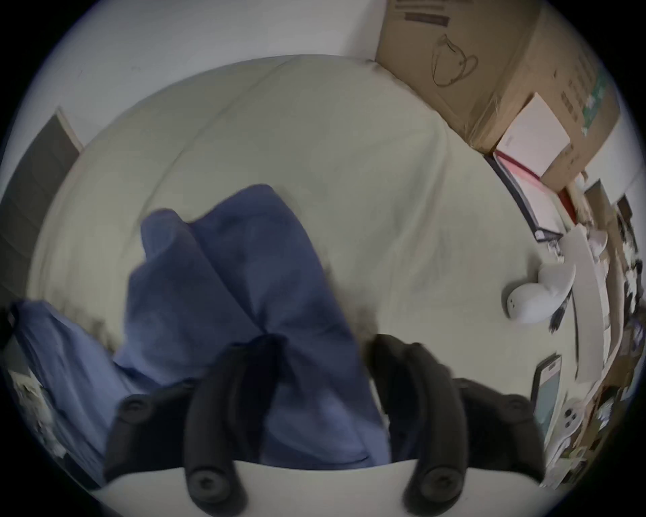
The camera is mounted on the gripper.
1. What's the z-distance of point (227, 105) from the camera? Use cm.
17.5 centimeters.
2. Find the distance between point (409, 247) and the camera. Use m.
0.120 meters.
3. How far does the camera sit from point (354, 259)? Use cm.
11.4 centimeters.
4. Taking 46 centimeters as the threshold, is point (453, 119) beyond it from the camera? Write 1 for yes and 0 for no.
0
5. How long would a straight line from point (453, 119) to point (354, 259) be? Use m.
0.341 meters.
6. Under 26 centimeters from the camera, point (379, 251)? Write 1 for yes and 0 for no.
1
